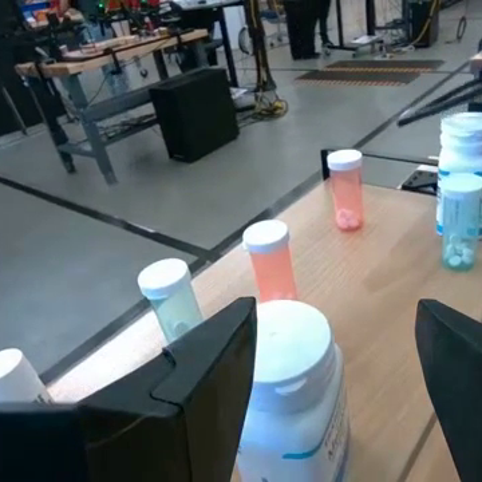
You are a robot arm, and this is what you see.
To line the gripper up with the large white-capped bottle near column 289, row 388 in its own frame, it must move 0.03 m down.
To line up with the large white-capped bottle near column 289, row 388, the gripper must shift left.
